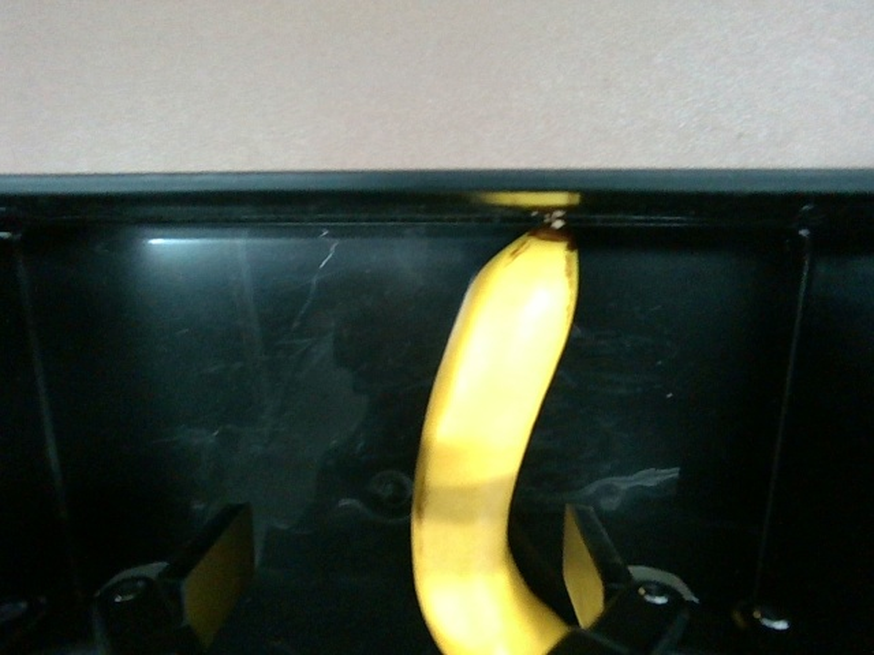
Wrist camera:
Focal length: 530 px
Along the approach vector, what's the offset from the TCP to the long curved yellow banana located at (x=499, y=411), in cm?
Close to 0.6 cm.
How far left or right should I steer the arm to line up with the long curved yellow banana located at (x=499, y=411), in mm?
I'd say 29 mm to the right.
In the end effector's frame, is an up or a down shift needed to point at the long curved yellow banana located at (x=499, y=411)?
Move the gripper up.
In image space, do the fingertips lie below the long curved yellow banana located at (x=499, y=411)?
Yes.
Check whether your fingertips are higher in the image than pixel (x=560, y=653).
Yes.
